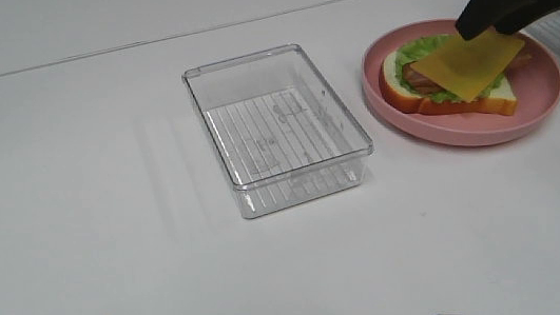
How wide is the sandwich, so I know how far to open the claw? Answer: 12.8 cm.
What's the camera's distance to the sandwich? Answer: 53.8 cm.
